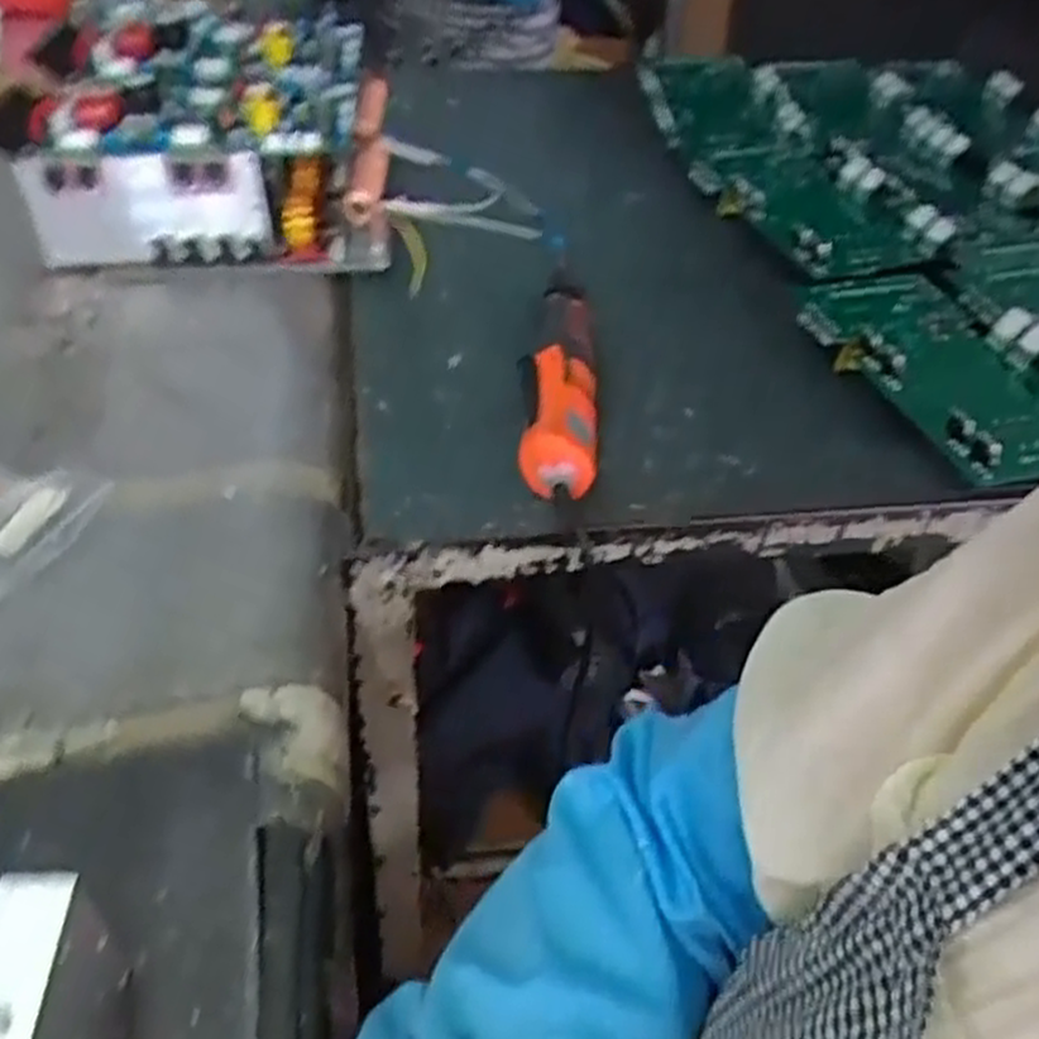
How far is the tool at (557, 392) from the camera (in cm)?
64.3
